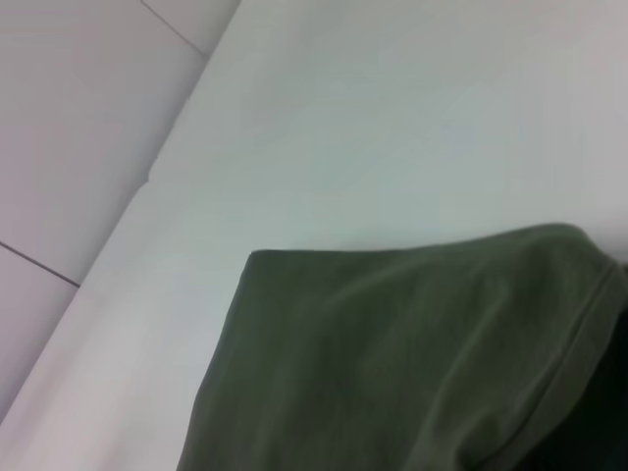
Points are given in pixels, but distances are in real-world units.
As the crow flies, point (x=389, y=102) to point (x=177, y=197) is 31.5 centimetres.
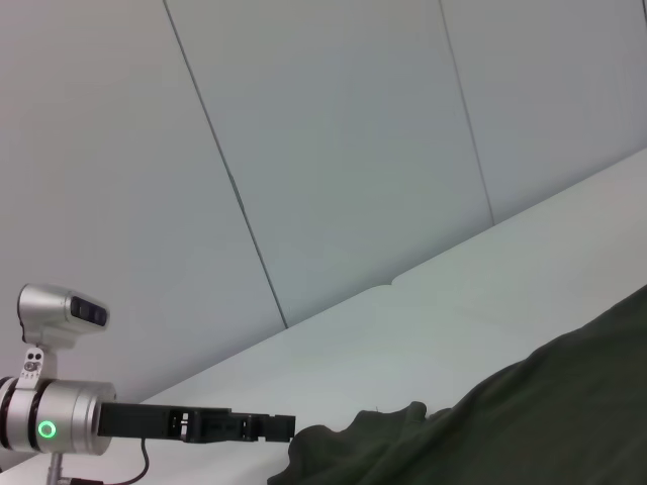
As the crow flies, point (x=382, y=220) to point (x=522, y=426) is 46.2 centimetres.
